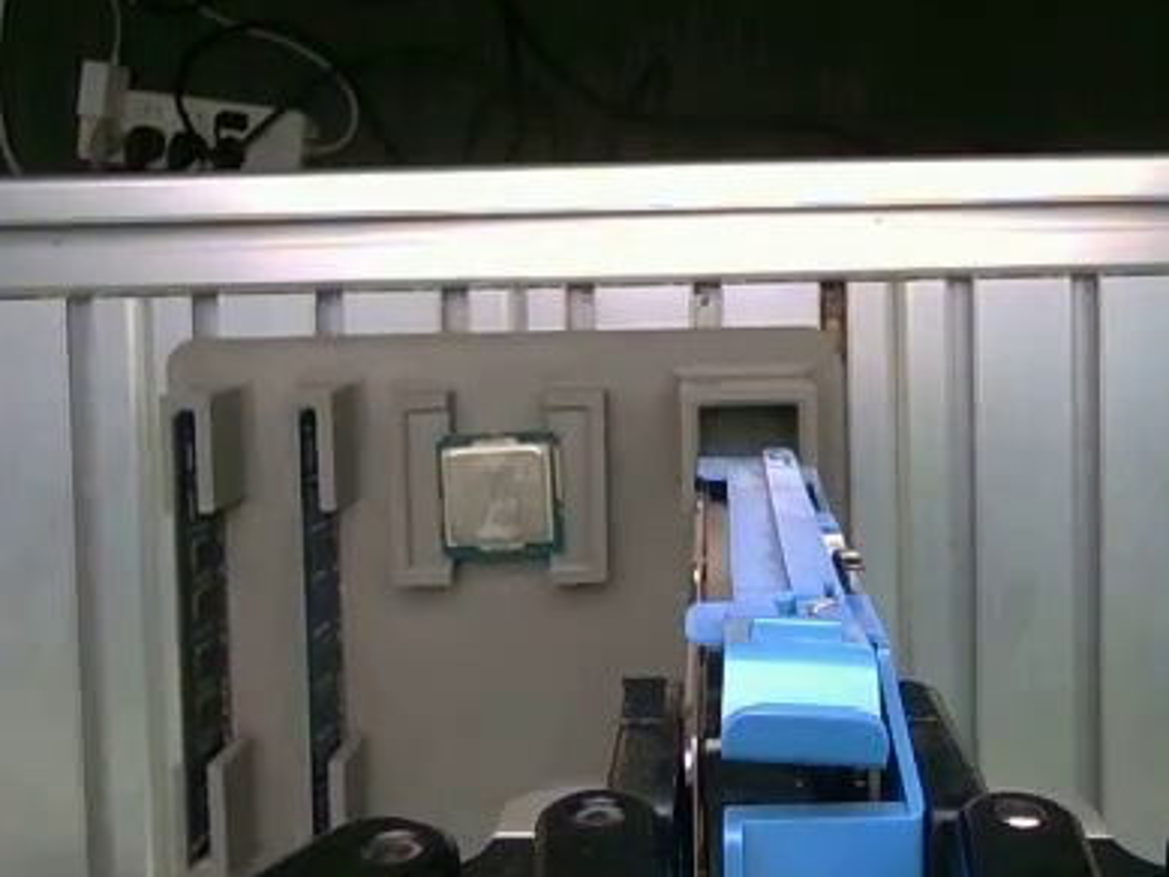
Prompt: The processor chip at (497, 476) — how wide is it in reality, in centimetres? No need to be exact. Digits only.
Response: 3

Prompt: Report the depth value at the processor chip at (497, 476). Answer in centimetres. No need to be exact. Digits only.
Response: 35

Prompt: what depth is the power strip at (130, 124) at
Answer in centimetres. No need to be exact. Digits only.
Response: 118

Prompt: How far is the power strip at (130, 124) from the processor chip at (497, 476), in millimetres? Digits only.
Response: 1000

